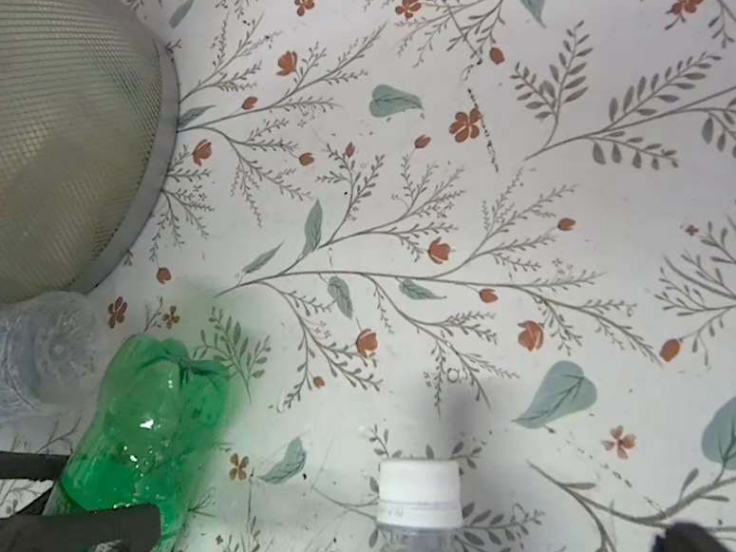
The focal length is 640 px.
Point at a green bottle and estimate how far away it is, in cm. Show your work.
Location: (163, 395)
Opposite edges: (68, 461), (186, 512)
Span in pixels = sqrt((186 - 68)^2 + (512 - 461)^2) = 129 px
True span: about 6.1 cm
Depth = focal length * true span / span in pixels = 640 * 6.1 / 129 = 30.3 cm
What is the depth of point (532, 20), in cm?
31.9
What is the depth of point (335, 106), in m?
0.362
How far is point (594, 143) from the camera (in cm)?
28.4
